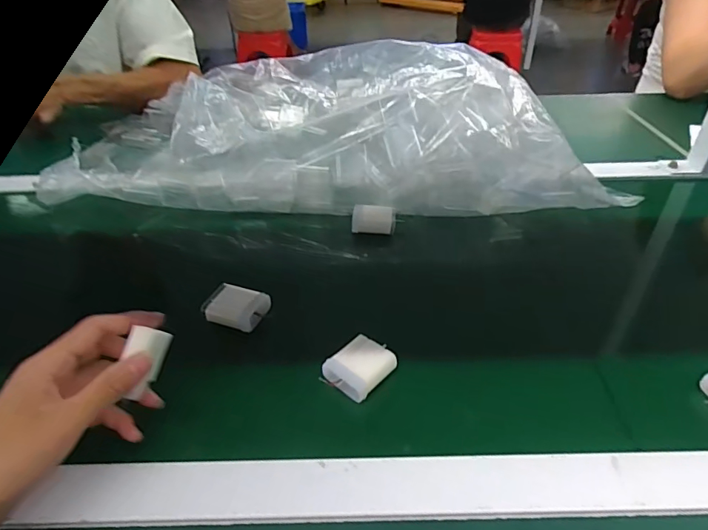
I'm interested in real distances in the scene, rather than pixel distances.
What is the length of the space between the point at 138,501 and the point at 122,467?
2.6 cm

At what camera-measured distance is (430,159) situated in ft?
1.929

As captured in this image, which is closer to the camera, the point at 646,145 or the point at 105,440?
the point at 105,440

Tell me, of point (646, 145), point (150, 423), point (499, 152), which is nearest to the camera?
point (150, 423)

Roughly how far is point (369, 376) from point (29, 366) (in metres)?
0.236

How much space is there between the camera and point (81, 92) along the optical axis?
831mm

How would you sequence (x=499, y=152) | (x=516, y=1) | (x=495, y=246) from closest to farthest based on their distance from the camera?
(x=499, y=152) → (x=495, y=246) → (x=516, y=1)

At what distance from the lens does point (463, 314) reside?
0.622m

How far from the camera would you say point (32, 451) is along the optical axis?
28.3 centimetres

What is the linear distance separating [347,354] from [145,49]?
2.352 ft

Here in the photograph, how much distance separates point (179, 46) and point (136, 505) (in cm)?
78.9

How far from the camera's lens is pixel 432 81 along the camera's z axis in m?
0.599

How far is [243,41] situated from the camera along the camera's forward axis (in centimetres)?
249.7

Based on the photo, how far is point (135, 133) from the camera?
769mm

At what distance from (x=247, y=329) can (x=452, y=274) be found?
0.290 m

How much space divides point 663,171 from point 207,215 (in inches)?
24.58

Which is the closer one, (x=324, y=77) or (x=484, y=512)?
(x=484, y=512)

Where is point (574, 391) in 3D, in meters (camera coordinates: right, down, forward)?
(0.183, 0.106, 0.396)

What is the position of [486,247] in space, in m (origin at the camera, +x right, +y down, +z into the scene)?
(0.173, -0.023, 0.618)

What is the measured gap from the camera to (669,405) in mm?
371

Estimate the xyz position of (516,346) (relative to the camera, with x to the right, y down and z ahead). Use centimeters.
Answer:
(21.9, 11.0, 64.1)

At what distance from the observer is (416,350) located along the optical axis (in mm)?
602
